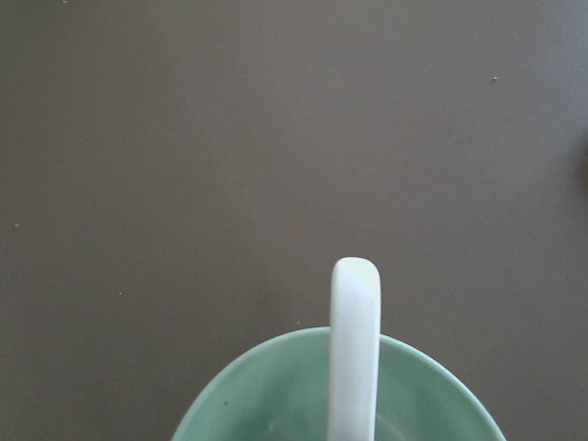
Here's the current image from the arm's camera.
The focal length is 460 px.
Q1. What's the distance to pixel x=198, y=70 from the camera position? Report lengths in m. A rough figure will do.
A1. 0.34

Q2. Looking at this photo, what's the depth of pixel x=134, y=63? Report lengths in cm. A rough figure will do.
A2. 35

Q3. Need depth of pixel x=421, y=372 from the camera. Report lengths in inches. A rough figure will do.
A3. 8

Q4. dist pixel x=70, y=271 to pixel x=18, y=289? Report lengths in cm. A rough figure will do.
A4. 3

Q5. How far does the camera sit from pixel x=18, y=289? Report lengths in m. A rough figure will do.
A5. 0.28

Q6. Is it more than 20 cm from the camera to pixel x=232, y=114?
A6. yes

